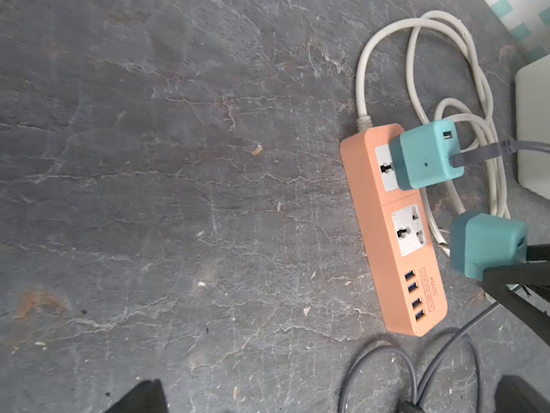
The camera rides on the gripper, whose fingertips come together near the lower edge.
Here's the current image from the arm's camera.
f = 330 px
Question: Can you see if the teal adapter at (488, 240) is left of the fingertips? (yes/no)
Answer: no

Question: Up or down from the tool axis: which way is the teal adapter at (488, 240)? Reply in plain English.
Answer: In the tool frame, pointing straight at the teal adapter at (488, 240) requires the gripper to move down.

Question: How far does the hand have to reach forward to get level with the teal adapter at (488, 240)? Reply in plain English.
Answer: For the fingertips to be even with the teal adapter at (488, 240), the arm must advance 13.3 cm.

